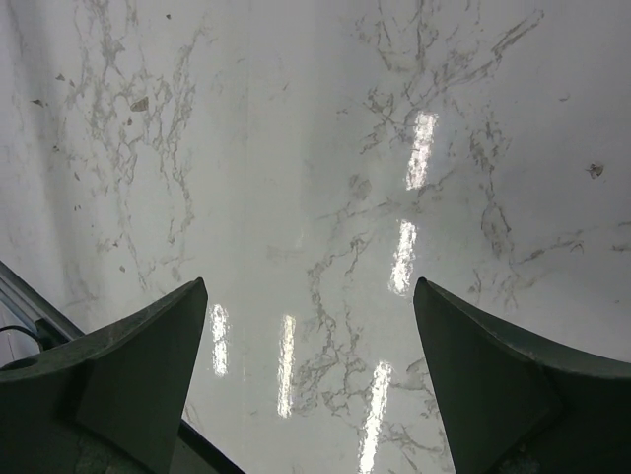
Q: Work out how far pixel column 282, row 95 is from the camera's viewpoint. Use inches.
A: 8.2 inches
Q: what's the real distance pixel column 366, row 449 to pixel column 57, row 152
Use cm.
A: 40.3 centimeters
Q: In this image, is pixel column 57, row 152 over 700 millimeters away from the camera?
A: no
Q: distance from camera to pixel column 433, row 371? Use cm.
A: 13.0 centimeters
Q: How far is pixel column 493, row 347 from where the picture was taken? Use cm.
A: 8.6 centimeters
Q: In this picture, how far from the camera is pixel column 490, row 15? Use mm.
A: 142 millimeters
